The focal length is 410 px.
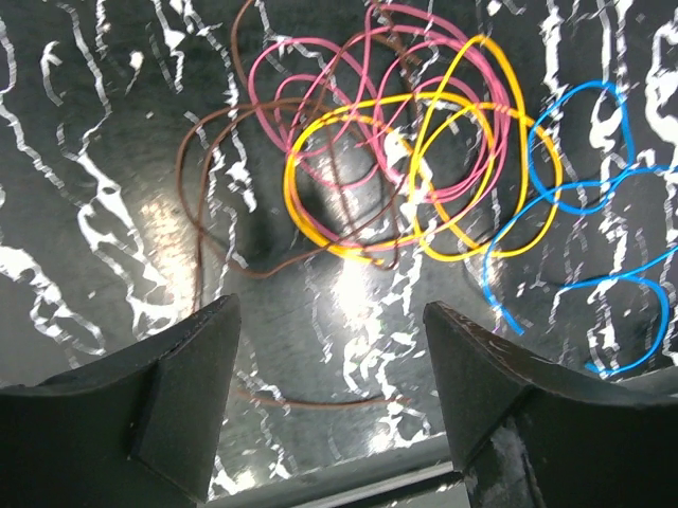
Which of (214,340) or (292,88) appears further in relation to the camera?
(292,88)

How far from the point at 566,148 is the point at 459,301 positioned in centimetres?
11.3

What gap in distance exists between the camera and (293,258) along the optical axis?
23.5 centimetres

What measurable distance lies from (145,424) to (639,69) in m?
0.310

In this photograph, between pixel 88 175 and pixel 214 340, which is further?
pixel 88 175

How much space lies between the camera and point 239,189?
0.222 meters

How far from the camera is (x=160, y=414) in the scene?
3.27 inches

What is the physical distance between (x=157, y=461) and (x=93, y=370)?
0.022 meters

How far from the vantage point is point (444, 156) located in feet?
0.776

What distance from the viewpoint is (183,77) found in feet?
0.674

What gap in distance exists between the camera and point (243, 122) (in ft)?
0.705

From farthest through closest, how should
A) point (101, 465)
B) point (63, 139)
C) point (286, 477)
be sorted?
point (286, 477), point (63, 139), point (101, 465)

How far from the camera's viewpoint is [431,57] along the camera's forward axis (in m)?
0.223

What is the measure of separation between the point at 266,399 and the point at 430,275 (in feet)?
0.412

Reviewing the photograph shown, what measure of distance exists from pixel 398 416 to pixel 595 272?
16.2 centimetres

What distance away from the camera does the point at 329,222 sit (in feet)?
0.768

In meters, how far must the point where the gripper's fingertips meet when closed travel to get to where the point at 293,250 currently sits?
0.091

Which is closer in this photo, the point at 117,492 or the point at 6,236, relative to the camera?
the point at 117,492

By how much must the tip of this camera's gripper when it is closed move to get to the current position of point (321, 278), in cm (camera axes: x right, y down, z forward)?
(-0.9, -0.7, 9.1)

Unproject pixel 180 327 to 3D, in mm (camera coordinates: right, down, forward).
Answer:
(-43, 19, 110)

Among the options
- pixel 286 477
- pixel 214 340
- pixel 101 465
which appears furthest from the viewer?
pixel 286 477

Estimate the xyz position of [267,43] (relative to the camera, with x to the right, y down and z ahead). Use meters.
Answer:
(-0.037, -0.109, 0.208)

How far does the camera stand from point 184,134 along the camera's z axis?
0.211m

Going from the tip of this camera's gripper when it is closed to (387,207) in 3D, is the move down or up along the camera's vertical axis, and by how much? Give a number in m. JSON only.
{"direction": "up", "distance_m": 0.048}

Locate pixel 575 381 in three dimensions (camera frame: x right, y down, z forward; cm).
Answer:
(4.4, 2.3, 7.7)

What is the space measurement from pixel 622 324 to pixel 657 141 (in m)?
0.123

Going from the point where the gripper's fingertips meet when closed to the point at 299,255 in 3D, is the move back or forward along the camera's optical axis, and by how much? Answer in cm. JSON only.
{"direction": "forward", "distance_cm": 8.6}
